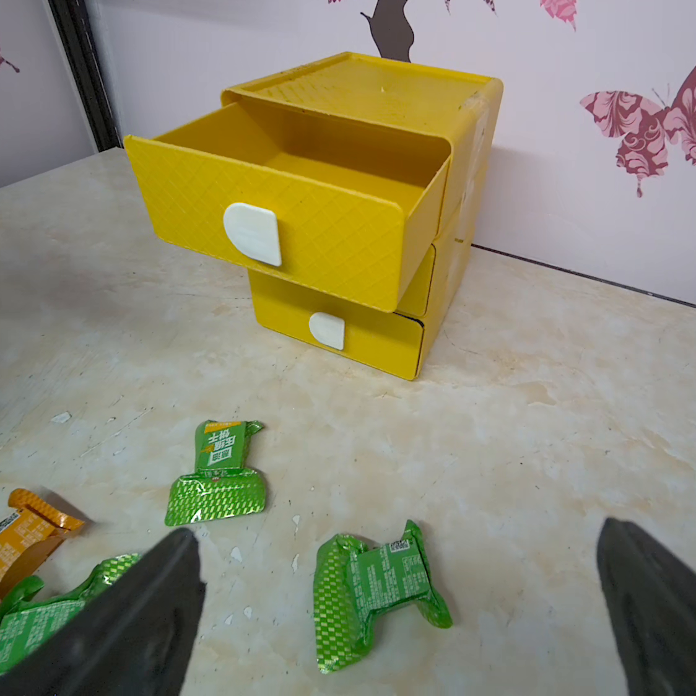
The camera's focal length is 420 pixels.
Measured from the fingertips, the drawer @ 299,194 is 18.4 cm away.
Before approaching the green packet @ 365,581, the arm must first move 2.6 cm left and 17.8 cm down.
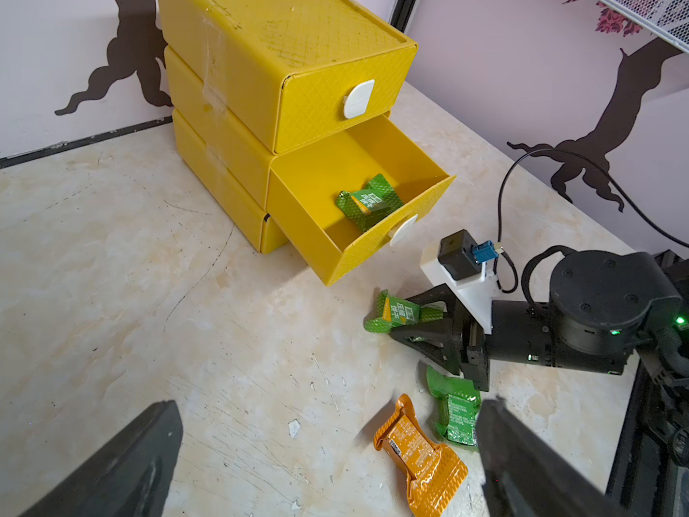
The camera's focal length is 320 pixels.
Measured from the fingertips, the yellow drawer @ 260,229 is 28.6 cm away.
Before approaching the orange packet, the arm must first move 10.6 cm right and 22.8 cm down.
